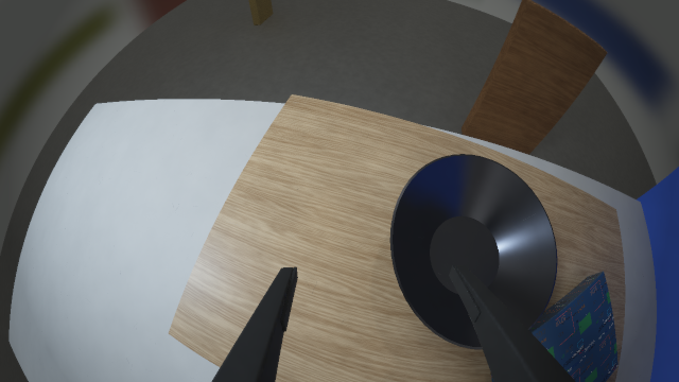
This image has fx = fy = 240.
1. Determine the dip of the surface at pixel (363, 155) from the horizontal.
around 0 deg
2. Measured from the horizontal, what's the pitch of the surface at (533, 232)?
around 43 deg
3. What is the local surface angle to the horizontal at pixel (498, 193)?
around 43 deg
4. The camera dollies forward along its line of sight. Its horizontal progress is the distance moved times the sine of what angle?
around 28 deg
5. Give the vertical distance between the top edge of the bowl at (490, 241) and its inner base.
around 4.1 centimetres
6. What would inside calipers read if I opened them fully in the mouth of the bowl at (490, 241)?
around 16.6 centimetres
